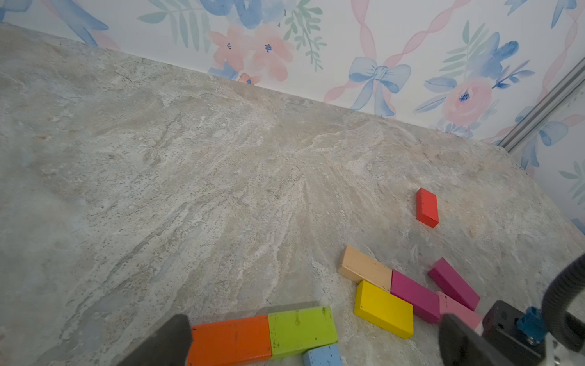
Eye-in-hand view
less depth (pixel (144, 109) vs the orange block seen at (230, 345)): orange block seen at (230, 345)
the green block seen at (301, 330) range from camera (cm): 22.5
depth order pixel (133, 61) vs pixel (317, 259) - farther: pixel (133, 61)
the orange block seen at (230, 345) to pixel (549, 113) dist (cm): 86.4
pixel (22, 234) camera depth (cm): 23.0
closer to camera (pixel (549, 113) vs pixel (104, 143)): pixel (104, 143)
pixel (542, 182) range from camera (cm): 62.3
